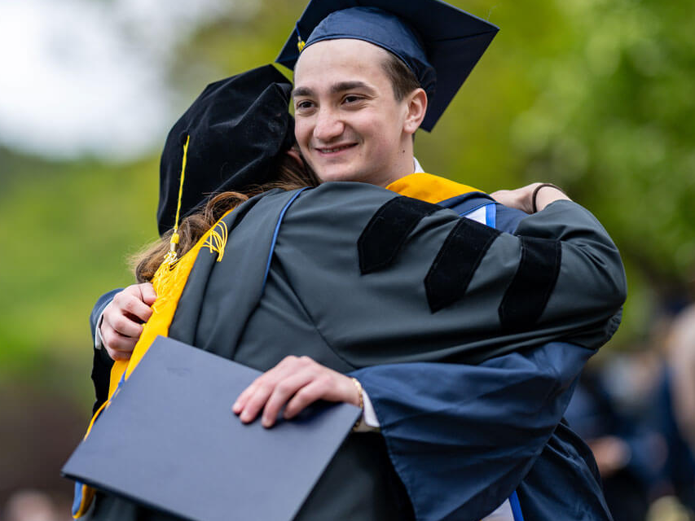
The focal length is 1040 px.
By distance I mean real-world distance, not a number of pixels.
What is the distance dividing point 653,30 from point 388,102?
29.9 feet

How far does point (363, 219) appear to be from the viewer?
2.36m

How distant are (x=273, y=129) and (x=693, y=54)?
8761mm

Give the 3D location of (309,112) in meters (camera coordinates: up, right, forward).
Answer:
(0.39, -0.10, 2.71)

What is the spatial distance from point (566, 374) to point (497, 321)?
8.0 inches

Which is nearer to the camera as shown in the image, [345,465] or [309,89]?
[345,465]

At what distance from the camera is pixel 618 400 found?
9.07 meters

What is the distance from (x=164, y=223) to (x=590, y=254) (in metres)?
1.17

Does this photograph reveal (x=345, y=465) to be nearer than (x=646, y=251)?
Yes

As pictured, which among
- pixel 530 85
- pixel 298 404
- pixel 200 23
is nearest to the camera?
pixel 298 404

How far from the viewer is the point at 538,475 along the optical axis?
2.59 metres

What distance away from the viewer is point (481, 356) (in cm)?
235

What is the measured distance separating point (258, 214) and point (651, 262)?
1871 centimetres

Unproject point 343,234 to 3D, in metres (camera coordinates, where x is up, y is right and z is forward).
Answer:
(0.06, -0.01, 2.37)

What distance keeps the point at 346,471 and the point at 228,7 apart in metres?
17.7

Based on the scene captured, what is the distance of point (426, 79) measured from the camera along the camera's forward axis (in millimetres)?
2921

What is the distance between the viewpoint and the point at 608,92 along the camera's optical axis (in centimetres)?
1231

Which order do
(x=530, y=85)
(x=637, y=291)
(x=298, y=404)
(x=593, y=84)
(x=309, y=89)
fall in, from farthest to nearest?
(x=637, y=291) → (x=530, y=85) → (x=593, y=84) → (x=309, y=89) → (x=298, y=404)

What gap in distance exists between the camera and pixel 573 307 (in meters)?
2.37

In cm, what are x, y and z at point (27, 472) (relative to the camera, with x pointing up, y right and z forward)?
(-442, -666, 2127)

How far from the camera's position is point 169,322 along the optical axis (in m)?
2.38

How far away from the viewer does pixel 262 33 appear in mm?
18254

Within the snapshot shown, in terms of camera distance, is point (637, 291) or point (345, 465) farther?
point (637, 291)
